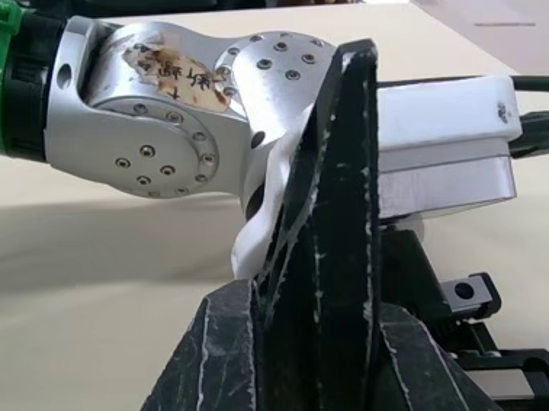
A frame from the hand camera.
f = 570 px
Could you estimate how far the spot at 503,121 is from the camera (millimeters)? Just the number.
119
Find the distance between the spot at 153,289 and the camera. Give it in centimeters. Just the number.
24.1
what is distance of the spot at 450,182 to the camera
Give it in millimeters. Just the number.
120
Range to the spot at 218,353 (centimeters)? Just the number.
6.7
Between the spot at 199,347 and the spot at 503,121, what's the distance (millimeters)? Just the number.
83
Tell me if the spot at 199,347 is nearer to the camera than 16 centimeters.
Yes.
